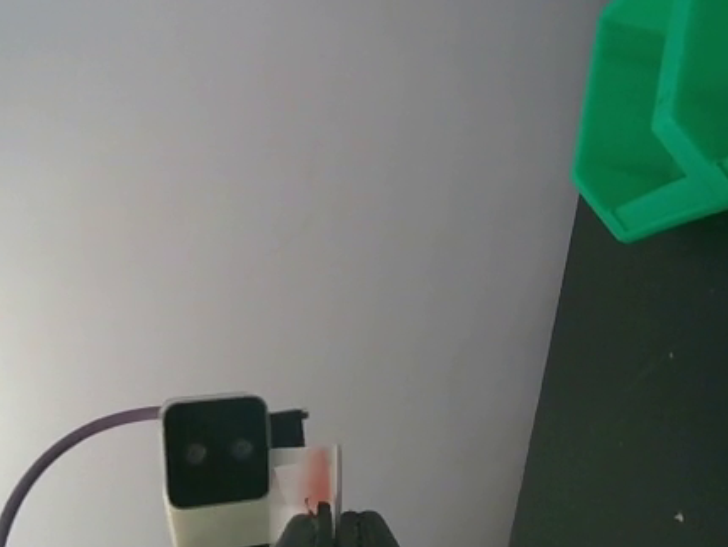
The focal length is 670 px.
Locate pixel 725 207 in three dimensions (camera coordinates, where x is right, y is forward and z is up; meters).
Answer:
(0.222, 0.424, 0.040)

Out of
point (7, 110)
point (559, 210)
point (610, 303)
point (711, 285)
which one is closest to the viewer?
point (711, 285)

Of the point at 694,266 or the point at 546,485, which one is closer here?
the point at 694,266

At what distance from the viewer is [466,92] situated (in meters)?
0.762

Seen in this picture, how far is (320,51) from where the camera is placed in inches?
29.21

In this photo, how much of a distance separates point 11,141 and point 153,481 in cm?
38.7

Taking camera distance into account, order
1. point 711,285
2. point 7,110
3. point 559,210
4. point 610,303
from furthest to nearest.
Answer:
point 559,210, point 7,110, point 610,303, point 711,285

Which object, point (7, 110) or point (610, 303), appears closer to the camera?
point (610, 303)

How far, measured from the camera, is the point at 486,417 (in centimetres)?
73.4

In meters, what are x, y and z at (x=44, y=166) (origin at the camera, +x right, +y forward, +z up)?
(-0.336, 0.683, 0.113)

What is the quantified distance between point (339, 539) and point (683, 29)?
1.411 feet

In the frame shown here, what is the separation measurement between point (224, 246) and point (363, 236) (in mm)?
151

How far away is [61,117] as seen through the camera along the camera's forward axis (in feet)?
2.263

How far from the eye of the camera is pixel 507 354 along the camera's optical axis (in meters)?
0.743

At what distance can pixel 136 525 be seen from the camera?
65.6 centimetres

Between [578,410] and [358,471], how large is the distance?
246mm

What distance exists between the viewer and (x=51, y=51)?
2.276ft

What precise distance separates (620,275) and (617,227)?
7.0cm

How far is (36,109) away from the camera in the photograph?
0.686 m

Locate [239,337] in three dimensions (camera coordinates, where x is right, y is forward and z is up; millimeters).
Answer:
(-134, 702, -69)

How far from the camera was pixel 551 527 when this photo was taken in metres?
0.589

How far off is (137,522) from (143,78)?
1.540ft

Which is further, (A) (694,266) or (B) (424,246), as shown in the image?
(B) (424,246)
